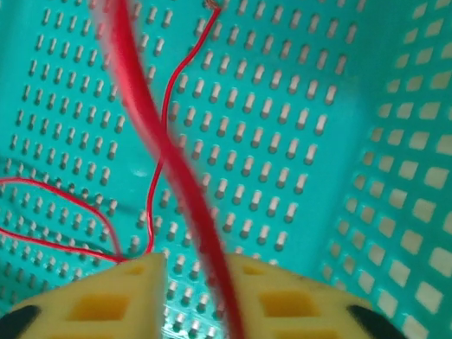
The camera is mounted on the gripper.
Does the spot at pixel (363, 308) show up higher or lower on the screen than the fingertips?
In the image, the spot at pixel (363, 308) appears lower than the fingertips.

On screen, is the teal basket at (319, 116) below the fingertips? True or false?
False.

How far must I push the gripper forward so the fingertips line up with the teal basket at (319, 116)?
0.083 meters or so.

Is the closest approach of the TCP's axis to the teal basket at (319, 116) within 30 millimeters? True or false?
false

